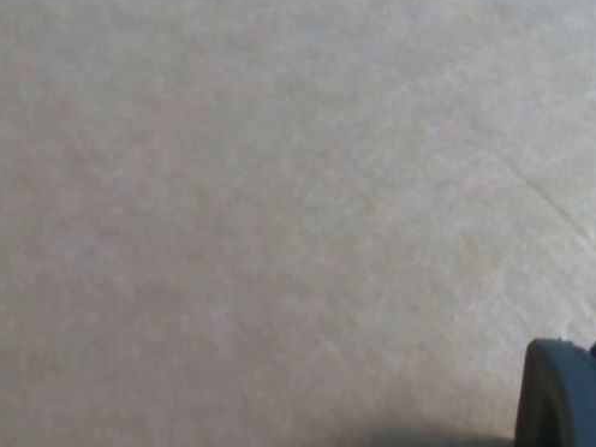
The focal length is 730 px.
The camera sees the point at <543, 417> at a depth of 10.5 centimeters.
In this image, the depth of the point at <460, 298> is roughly 15.1 centimeters.
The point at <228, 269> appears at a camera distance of 15.1 centimeters.
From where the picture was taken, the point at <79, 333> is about 14.0 centimeters away.
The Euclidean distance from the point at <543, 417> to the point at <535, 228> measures 6.6 centimeters.
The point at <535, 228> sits 16.3 centimeters from the camera.
